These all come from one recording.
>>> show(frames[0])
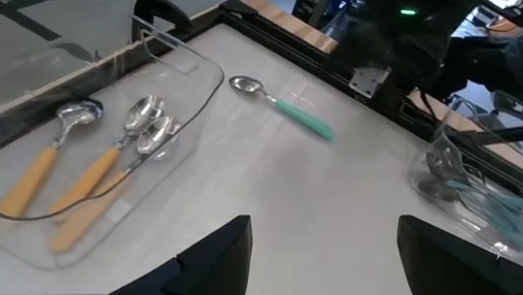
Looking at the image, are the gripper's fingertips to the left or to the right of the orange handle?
right

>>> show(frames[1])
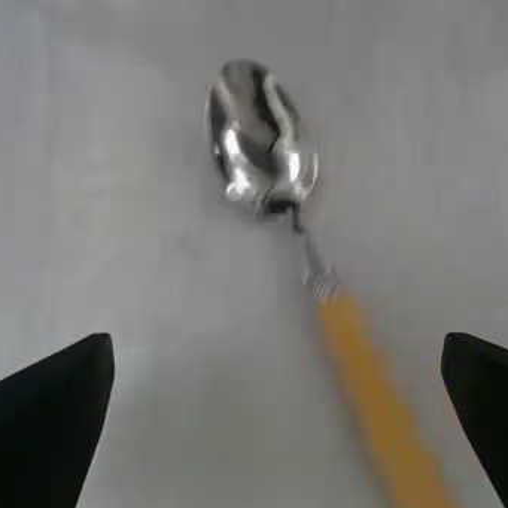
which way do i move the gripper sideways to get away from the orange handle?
left

